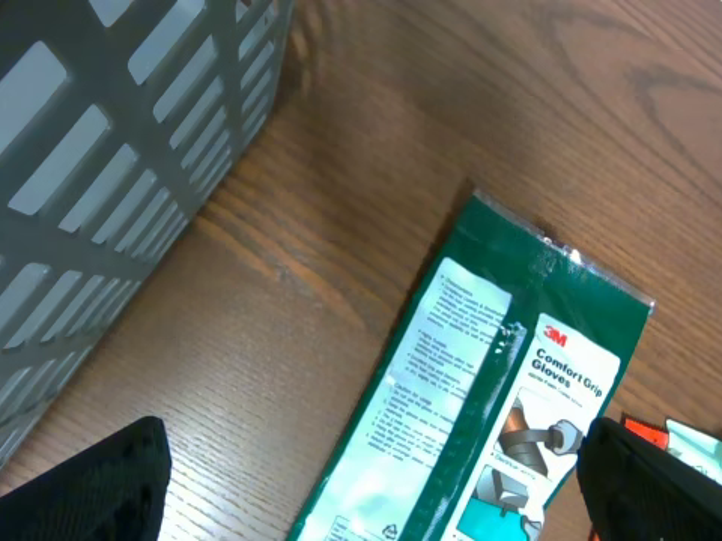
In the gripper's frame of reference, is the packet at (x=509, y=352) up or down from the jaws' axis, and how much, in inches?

3.8 down

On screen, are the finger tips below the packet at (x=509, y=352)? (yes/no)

Yes

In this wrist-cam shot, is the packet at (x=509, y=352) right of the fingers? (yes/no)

Yes

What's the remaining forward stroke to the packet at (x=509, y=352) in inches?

6.5

